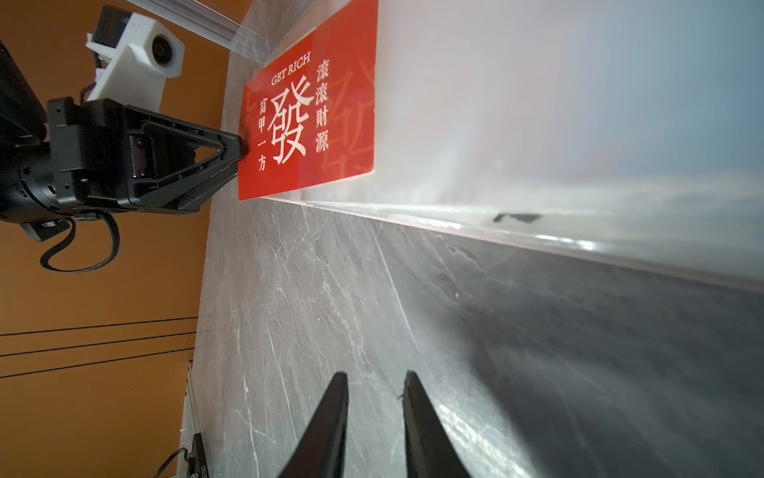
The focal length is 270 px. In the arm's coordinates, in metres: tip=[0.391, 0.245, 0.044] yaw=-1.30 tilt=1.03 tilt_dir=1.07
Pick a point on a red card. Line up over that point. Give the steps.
Red card: at (306, 128)
Going straight down, the gripper lands at: (432, 369)
Gap right in the image ≈ -0.068 m
Gap up in the image ≈ 0.123 m
Image right, in the arm's axes = (cos(yaw), sin(yaw)) = (cos(-1.30), sin(-1.30)) = (0.267, -0.964)
Image up, in the arm's axes = (-sin(yaw), cos(yaw)) = (0.964, 0.267)
Move = gap right · image right + gap up · image up = -0.068 · (0.267, -0.964) + 0.123 · (0.964, 0.267) = (0.100, 0.098) m
New position = tip + move = (0.391, 0.245) + (0.100, 0.098) = (0.491, 0.343) m
Distance to move = √(0.100² + 0.098²) = 0.140 m
Lined up already (within 0.02 m)? 0.140 ≥ 0.02, so no
